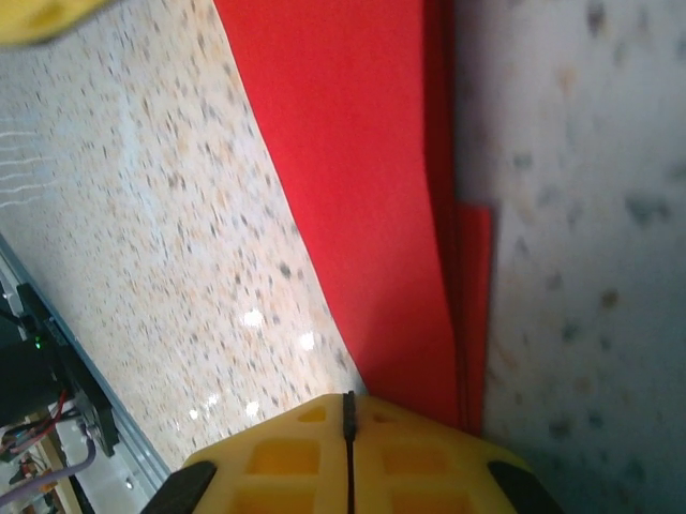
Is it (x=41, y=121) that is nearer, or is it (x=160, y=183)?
(x=160, y=183)

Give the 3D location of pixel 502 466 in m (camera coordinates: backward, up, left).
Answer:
(-0.061, -0.030, -0.023)

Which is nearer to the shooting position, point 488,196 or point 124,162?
point 488,196

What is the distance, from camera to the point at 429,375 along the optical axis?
7.4cm

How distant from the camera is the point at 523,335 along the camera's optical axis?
0.062 meters

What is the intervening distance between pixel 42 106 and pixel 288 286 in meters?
0.176

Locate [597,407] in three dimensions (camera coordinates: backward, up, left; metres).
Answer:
(-0.057, -0.020, -0.035)

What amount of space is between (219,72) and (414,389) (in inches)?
3.09

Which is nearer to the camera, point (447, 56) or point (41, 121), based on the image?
point (447, 56)

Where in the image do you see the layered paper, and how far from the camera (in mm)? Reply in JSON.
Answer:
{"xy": [364, 161], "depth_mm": 69}

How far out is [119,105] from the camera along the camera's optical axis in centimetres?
13.4

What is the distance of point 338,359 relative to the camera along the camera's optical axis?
3.75 inches

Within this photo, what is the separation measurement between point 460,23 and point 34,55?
201 millimetres

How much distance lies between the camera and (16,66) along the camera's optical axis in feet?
0.664

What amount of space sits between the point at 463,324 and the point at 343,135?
37mm

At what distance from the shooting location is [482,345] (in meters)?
0.066

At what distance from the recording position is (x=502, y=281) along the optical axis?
0.061 m

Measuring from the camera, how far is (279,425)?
0.244 ft
